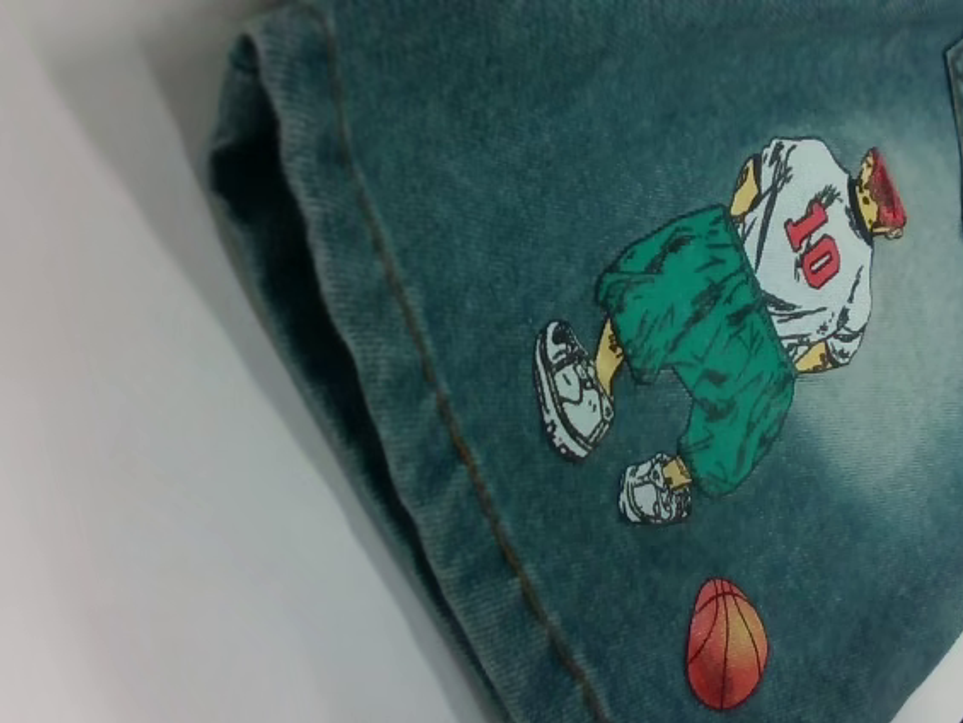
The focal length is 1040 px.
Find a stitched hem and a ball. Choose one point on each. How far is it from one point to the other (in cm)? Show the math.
Stitched hem: pixel (428, 428), depth ≈ 16.0 cm
Ball: pixel (728, 642), depth ≈ 20.8 cm
Offset in the image plane ≈ 7.0 cm
Depth offset = 20.8 − 16.0 = 4.8 cm
Distance = √(offset in the image plane² + depth offset²) = √(7.0² + 4.8²) = 8.5 cm
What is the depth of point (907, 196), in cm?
29.0
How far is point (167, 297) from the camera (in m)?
0.136
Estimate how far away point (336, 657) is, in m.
0.147
